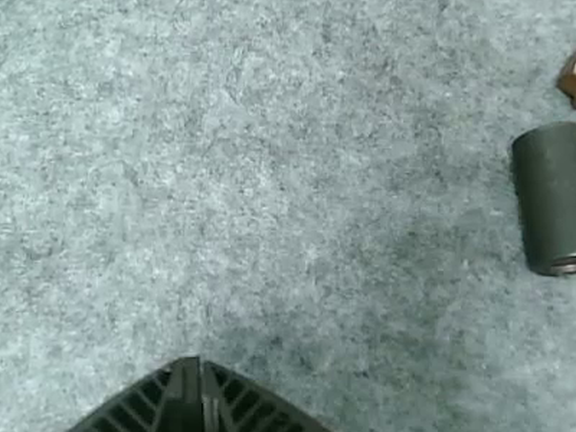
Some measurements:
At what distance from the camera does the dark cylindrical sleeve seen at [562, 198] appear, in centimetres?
16.0 cm.
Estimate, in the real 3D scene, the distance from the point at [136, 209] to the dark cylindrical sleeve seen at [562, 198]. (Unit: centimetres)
I get 10.4 cm.
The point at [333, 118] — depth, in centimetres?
Estimated at 18.0 cm.
